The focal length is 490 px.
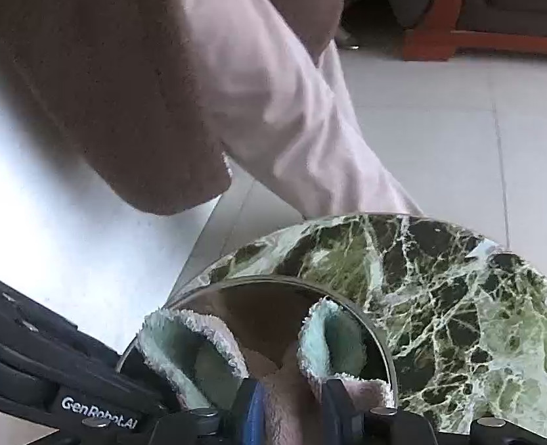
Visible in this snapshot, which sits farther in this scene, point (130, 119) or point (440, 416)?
point (130, 119)

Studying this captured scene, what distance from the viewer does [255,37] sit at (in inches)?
21.16

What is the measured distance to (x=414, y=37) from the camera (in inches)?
55.08

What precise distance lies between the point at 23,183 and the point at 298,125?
370 mm

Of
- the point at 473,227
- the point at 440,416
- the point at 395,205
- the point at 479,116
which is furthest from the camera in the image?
the point at 479,116

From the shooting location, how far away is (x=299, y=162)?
623mm

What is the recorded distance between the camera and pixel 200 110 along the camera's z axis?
1.787 feet

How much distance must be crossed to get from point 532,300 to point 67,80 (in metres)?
0.53

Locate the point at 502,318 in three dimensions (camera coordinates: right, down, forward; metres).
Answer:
(0.129, 0.052, 0.252)

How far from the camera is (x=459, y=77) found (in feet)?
4.38

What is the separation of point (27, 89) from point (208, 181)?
11.40 inches

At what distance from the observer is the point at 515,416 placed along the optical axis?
0.688ft

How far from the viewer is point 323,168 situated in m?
0.64

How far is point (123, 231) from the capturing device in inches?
31.94

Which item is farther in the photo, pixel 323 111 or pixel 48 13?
pixel 323 111

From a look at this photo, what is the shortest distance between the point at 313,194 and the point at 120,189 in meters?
0.26

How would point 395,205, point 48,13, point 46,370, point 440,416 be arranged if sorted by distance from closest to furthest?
point 46,370
point 440,416
point 48,13
point 395,205

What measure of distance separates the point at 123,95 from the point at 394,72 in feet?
3.54

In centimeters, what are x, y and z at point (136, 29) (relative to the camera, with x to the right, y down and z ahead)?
(-14.8, -21.2, 49.3)

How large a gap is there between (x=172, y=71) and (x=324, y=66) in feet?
0.81

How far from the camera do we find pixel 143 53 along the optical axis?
1.670 ft

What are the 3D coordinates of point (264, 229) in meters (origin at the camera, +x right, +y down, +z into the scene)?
(-0.018, 0.015, 1.021)
